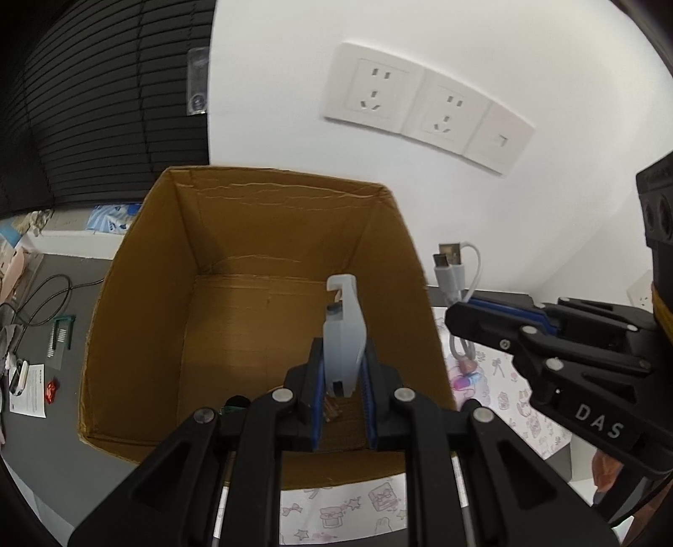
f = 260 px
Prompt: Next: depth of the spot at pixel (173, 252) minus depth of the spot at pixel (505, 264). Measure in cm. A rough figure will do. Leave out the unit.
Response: -20

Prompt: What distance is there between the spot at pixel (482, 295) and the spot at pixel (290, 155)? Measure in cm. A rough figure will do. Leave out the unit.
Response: 52

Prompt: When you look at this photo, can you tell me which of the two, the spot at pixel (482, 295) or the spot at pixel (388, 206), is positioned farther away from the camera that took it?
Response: spot at pixel (482, 295)

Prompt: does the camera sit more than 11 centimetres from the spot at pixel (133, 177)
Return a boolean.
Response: true

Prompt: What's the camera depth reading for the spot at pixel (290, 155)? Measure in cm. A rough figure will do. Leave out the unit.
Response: 27

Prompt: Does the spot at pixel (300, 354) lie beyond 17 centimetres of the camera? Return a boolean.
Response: true

